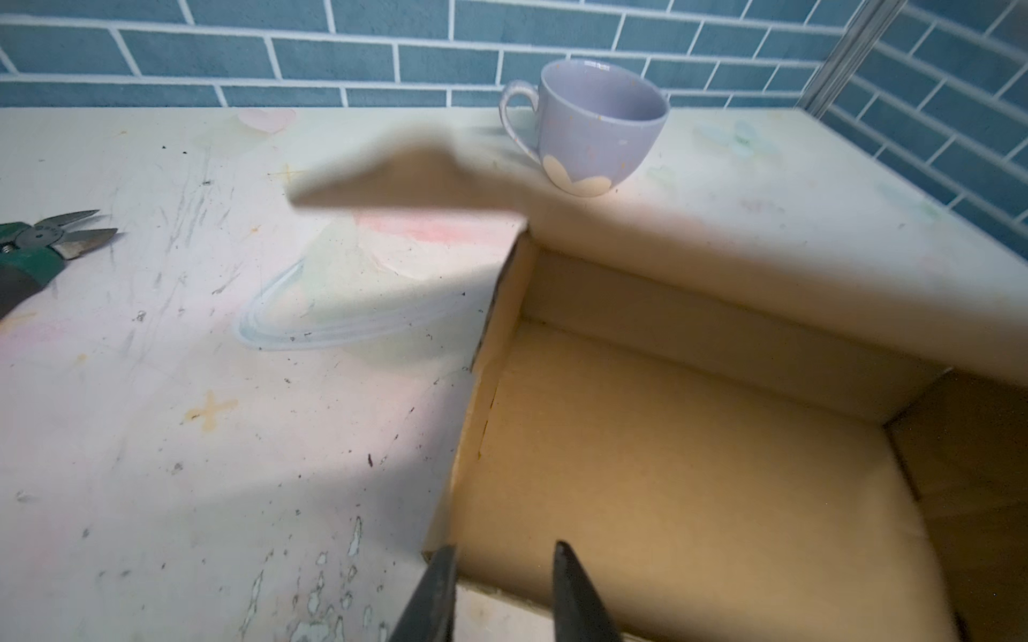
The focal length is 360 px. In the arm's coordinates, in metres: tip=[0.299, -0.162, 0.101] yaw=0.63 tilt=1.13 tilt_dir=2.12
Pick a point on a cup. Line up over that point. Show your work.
Cup: pixel (600, 127)
Where the gripper would land: (471, 585)
Gap right in the picture ≈ 0.084 m
Gap up in the picture ≈ 0.290 m
Picture right, in the arm's axes = (cos(yaw), sin(yaw)) = (cos(0.63), sin(0.63)) = (0.808, 0.589)
Picture up, in the arm's axes = (-sin(yaw), cos(yaw)) = (-0.589, 0.808)
Move = gap right * picture right + gap up * picture up = 0.084 * (0.808, 0.589) + 0.290 * (-0.589, 0.808) = (-0.103, 0.284) m
New position = tip + move = (0.299, -0.162) + (-0.103, 0.284) = (0.196, 0.122) m
Length of the move = sqrt((-0.103)^2 + 0.284^2) = 0.302 m
Lined up already (within 0.02 m)? 0.302 >= 0.02, so no
